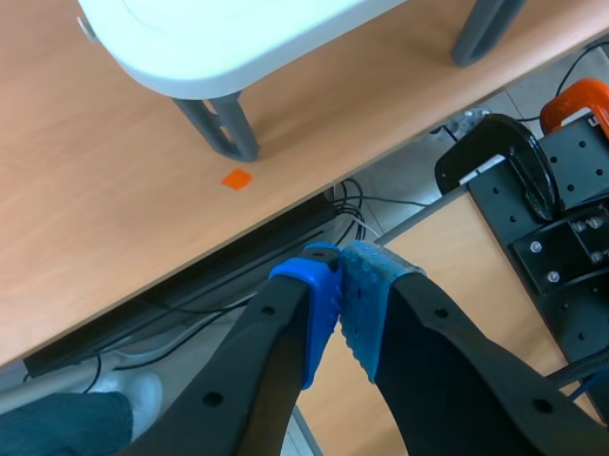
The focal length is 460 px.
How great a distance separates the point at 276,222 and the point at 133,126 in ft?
0.715

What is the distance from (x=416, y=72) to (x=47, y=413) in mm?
942

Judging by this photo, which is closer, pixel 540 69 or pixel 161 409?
pixel 540 69

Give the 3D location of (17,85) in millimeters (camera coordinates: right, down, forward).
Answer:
(-306, -152, 489)

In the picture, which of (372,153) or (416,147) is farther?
(416,147)

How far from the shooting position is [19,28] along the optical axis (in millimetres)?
496

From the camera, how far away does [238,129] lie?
366 mm

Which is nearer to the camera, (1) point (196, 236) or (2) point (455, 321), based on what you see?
(2) point (455, 321)

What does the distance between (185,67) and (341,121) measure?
0.797ft

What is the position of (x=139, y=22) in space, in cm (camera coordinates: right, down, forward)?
(-8.7, -10.8, 24.6)

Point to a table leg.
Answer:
[218, 131]

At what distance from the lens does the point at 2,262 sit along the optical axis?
0.470 m

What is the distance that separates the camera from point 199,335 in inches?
47.05

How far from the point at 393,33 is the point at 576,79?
35.88 inches

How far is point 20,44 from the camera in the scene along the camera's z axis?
49.4 cm

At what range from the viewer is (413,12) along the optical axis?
1.556ft

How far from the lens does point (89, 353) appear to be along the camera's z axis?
67.3 cm

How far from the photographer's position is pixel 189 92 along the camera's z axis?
0.256 m
